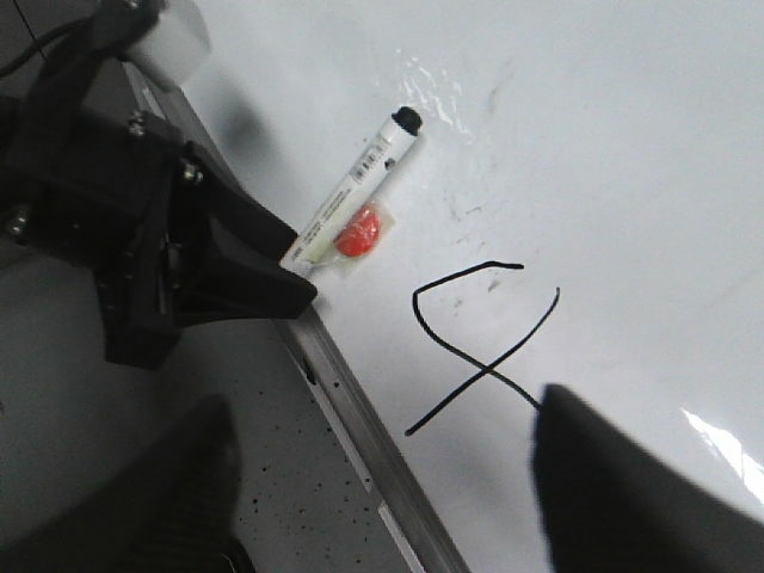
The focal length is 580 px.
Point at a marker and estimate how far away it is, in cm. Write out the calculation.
Pixel: (399, 131)
Edge pixels: (340, 183), (366, 202)
Size in pixels = √((366 − 340)² + (202 − 183)²) = 32 px
Real size ≈ 1.6 cm
Distance from the camera = focal length × real size ÷ size in pixels = 580 × 1.6 ÷ 32 = 29.0 cm
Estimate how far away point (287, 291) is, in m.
0.266
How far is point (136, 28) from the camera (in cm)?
19.4
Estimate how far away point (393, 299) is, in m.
0.298
